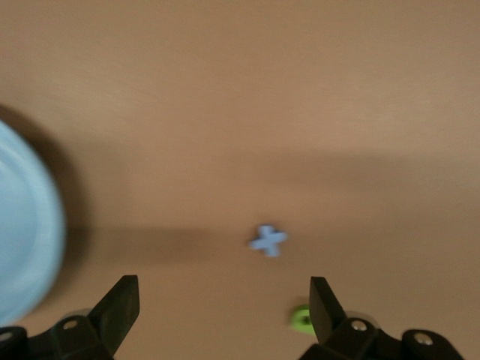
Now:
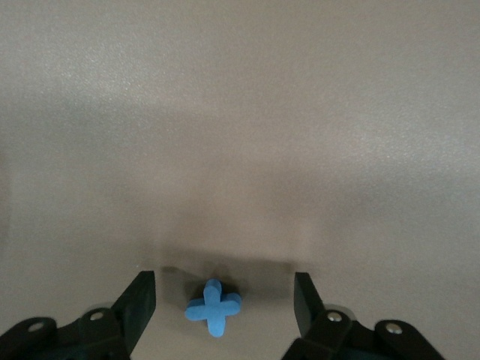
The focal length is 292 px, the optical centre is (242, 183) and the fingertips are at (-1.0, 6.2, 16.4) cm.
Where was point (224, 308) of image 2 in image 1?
[276, 238]
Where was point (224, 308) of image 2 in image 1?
[276, 238]
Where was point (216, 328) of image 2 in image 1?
[271, 252]
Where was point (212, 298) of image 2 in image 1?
[266, 233]
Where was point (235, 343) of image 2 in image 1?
[288, 259]
